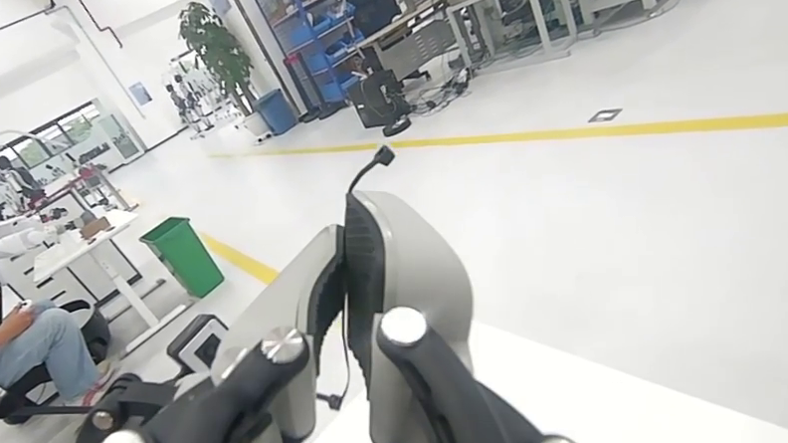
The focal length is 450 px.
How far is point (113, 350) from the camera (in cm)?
253.3
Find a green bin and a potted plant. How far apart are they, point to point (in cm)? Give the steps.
Green bin: at (172, 242), depth: about 249.8 cm
Potted plant: at (217, 48), depth: about 545.2 cm
Difference in the image plane: about 232.1 cm
Depth difference = 545.2 - 249.8 = 295.4 cm
Straight-line distance = sqrt(difference in the image plane^2 + depth difference^2) = sqrt(232.1^2 + 295.4^2) = 375.7 cm
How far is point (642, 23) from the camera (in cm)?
297.1
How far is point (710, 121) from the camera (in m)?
1.759
